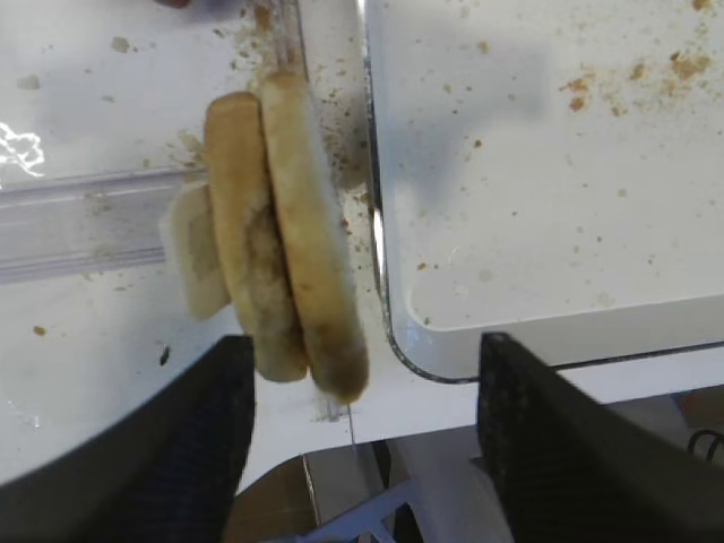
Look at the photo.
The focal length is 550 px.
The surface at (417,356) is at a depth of 22.1 centimeters.
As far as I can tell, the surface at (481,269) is 23.1 centimeters from the camera.
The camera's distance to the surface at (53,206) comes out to 20.6 centimeters.
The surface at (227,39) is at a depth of 19.6 centimeters.
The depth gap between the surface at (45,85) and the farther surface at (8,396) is 3.4 centimeters.
